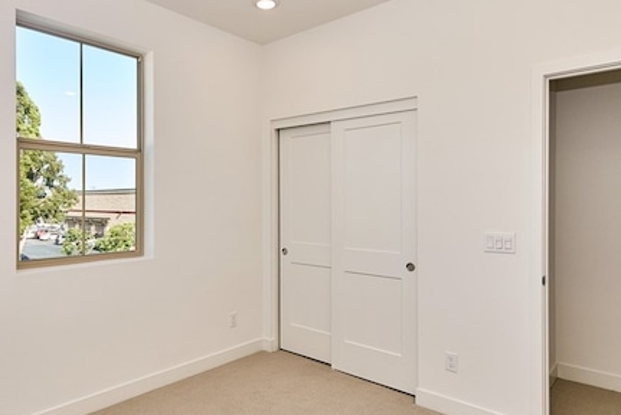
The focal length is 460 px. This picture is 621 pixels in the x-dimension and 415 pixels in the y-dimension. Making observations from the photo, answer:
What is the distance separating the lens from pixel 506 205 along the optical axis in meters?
2.85

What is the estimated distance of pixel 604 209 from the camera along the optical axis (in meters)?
3.60

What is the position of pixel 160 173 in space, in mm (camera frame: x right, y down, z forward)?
(-1114, -248, 3319)

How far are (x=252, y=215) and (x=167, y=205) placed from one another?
3.05 ft

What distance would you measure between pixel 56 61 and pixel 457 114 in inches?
101

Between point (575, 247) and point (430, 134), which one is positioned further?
point (575, 247)

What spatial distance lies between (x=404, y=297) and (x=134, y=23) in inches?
107

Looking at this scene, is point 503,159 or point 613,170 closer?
point 503,159

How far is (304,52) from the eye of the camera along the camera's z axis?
3.88 meters

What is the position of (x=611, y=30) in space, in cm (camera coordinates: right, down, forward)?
(151, -89, 259)

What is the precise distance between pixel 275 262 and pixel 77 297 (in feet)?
6.05

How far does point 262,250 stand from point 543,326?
2310 millimetres

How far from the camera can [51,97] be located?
9.27 ft

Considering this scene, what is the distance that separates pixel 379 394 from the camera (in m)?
3.29

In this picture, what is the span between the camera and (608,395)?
3.40 metres

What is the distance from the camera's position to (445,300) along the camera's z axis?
307cm

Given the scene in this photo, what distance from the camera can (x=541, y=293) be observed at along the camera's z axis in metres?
2.70

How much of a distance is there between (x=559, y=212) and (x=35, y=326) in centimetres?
380

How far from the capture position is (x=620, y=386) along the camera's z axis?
11.4ft

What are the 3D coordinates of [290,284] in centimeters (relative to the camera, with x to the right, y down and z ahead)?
(-19, 70, 414)
